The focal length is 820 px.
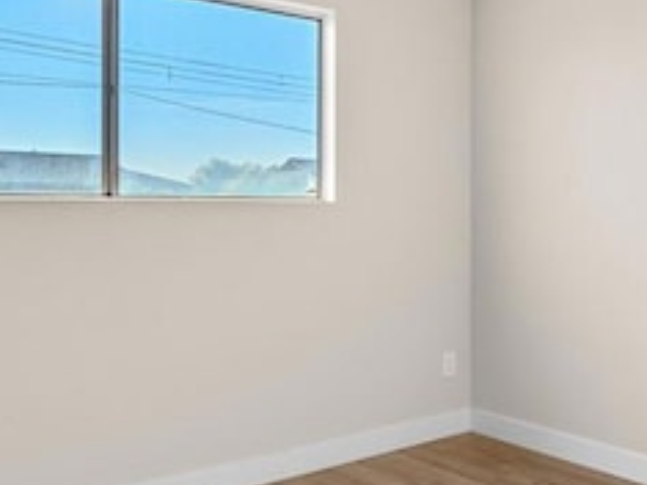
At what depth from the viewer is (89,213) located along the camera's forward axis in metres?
3.29

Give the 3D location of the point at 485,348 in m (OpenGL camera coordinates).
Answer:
(0.84, -0.54, -4.16)

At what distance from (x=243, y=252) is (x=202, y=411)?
2.15ft

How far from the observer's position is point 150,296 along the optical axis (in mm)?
3415

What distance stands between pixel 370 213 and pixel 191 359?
1.02 metres

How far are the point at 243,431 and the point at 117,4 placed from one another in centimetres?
177

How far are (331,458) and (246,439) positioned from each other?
43cm

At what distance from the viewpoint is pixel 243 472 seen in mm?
3616

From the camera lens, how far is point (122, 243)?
3.36 meters

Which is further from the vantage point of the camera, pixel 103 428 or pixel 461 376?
pixel 461 376

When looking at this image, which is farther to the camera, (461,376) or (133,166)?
(461,376)

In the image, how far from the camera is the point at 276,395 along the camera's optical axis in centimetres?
369

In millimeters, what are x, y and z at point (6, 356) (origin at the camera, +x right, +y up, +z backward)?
(-1022, -379, -3161)

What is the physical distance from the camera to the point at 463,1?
4172 millimetres

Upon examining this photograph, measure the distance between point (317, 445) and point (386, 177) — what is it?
1.25m

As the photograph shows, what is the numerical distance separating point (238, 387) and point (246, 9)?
5.26ft

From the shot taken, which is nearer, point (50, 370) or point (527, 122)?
point (50, 370)

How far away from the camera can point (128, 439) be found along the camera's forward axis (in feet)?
11.1

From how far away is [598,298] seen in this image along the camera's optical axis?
3.50 meters

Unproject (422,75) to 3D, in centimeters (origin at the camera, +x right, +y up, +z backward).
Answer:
(50, 83, -405)

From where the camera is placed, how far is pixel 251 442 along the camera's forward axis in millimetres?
3649
